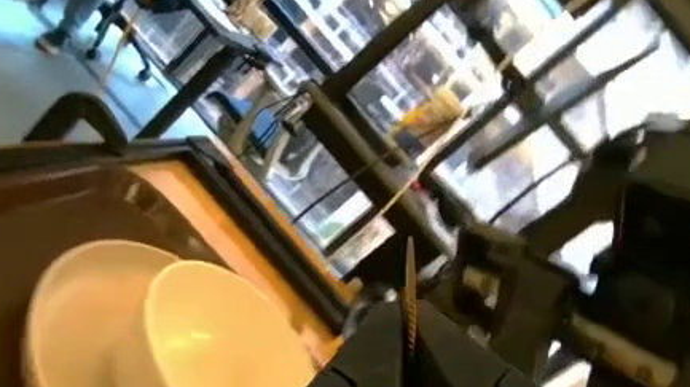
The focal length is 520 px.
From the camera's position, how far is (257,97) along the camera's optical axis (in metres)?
2.33

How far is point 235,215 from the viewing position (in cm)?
66.3

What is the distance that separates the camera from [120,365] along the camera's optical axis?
0.29m

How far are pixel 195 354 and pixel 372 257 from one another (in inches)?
23.80

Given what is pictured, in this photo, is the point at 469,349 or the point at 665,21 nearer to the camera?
the point at 469,349

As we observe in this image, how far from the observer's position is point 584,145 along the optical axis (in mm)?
3267

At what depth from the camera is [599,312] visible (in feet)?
0.77

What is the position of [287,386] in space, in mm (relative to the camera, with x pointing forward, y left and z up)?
(369, 42, -142)

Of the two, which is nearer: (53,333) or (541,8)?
(53,333)

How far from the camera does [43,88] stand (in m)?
2.19

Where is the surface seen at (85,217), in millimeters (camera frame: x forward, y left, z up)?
(425, 217, -20)

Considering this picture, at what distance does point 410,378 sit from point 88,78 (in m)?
2.87

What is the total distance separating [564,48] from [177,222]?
3214 millimetres

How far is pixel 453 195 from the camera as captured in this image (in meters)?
1.27

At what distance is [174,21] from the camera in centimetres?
316.9

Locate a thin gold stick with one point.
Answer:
(410, 287)

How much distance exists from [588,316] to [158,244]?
37.8 centimetres

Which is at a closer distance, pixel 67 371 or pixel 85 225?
pixel 67 371
